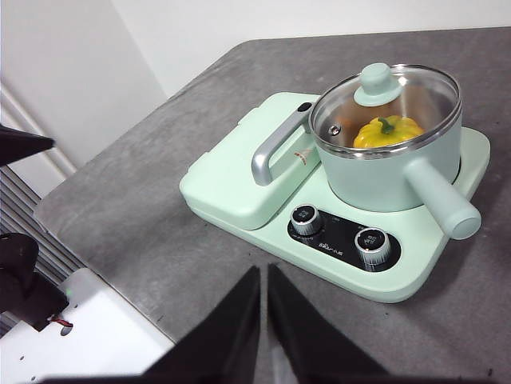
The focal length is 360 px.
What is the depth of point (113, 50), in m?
1.416
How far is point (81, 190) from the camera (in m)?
0.797
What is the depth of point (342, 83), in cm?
42.8
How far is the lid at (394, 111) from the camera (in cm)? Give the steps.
Actual size ~ 15.3 cm
Edge pixels: (312, 111), (460, 111)
Size in the image = 460 - 312 = 148 px
Depth = focal length * actual size / size in the image = 360 * 15.3 / 148 = 37.2 cm
